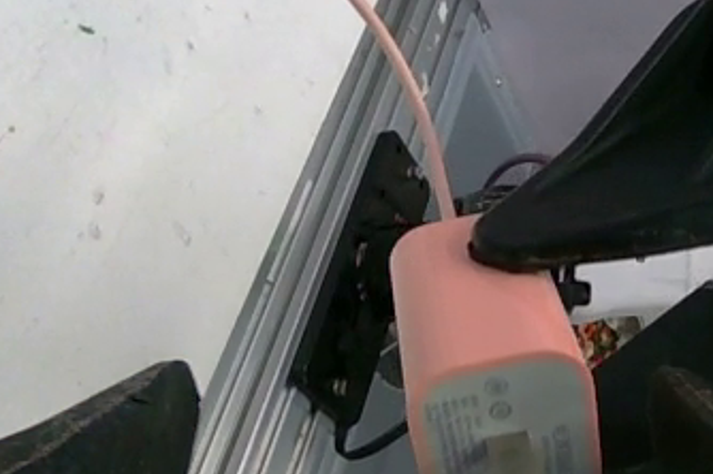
How far are you from the pink plug at 498,408? Measure from the fingertips. (in cm) Digits only. Answer: 3
